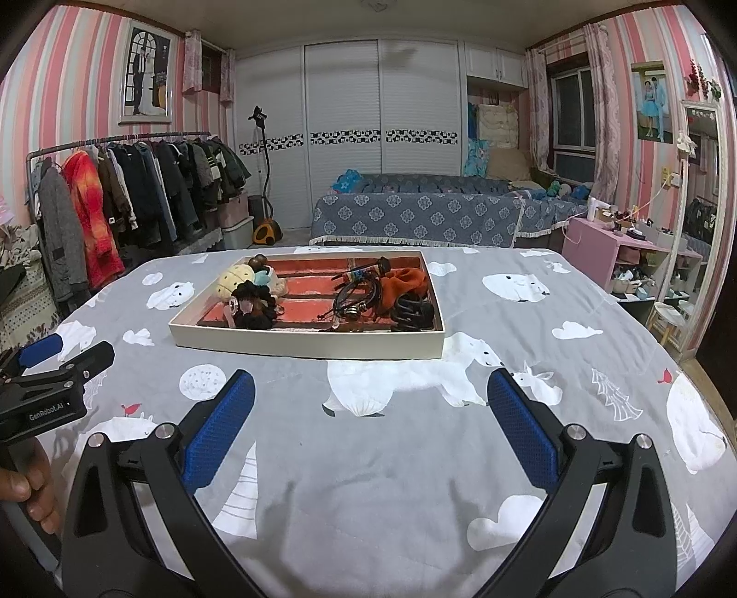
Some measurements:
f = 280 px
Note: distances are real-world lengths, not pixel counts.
> I want to know how far the spot at pixel column 518, row 281 is from the spot at pixel column 548, row 335.
152 mm
> Does the tray at column 303, row 342 fall at a range of less than 140 mm from the camera? Reply YES or NO.
NO
